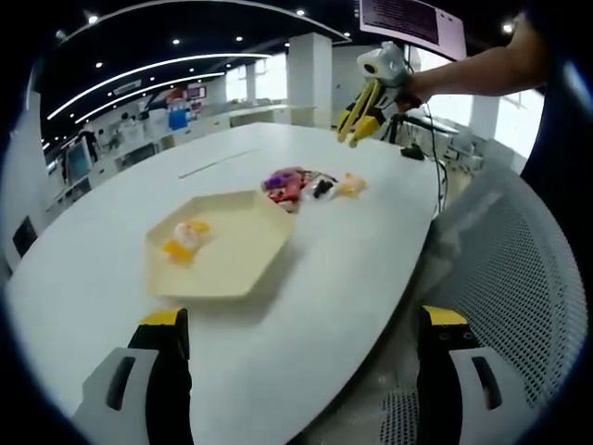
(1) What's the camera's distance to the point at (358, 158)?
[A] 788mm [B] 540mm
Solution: [B] 540mm
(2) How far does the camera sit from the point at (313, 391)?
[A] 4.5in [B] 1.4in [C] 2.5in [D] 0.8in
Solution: [A] 4.5in
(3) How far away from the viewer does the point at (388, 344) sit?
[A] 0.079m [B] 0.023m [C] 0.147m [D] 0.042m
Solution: [C] 0.147m
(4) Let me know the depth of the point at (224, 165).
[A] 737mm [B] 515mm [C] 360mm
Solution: [B] 515mm
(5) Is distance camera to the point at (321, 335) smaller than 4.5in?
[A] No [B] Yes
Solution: [A] No
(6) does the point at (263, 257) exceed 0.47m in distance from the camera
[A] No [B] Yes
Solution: [A] No
